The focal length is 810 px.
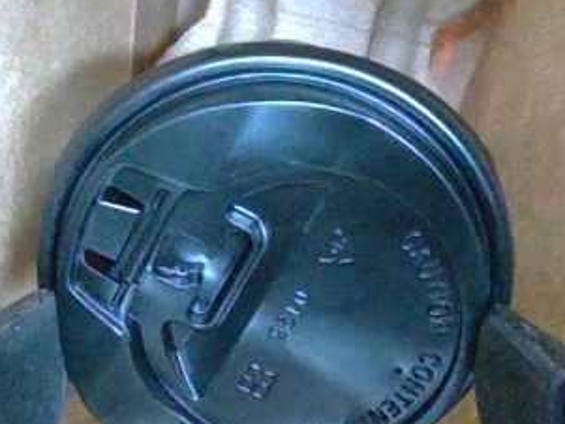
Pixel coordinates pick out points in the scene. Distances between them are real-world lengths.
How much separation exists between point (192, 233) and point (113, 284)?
0.02m

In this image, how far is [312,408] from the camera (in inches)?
5.77

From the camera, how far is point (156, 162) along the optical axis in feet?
0.45

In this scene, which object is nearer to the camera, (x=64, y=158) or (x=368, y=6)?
(x=64, y=158)

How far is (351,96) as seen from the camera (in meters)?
0.14

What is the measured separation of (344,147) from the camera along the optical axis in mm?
138

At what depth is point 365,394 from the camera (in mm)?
146

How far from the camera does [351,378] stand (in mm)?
145

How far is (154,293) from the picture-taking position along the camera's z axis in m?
0.14

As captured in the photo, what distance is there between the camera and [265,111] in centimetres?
13.7

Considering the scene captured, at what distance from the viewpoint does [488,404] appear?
13.2 cm

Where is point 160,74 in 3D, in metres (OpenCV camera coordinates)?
(-0.021, -0.024, 0.140)

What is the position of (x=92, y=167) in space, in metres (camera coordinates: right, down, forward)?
(-0.033, -0.008, 0.140)

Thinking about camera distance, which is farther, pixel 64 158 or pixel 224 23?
pixel 224 23

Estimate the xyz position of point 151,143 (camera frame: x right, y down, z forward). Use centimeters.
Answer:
(-2.2, -1.2, 13.8)

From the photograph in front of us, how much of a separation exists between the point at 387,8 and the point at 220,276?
0.388 feet

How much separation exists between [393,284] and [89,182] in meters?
0.06

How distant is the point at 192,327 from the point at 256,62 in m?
0.05

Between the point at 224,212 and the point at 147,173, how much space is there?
0.58 inches

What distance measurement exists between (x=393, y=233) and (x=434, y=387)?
0.03 m
